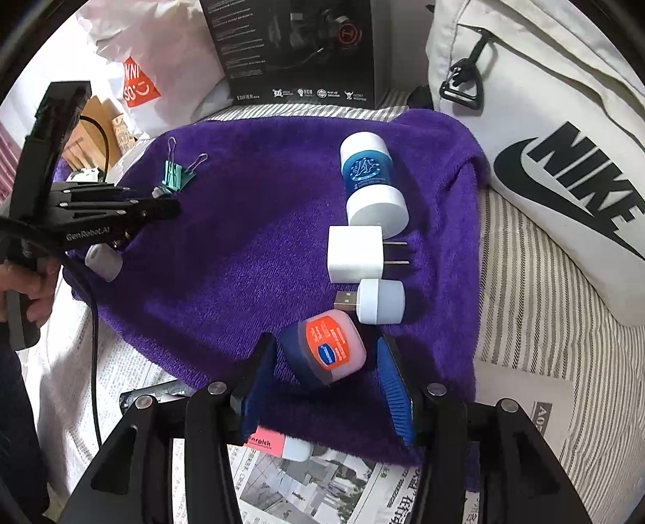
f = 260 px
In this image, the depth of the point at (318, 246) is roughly 0.163 m.
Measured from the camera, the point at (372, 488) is 0.091 m away.
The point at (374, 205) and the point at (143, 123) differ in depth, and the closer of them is the point at (374, 205).
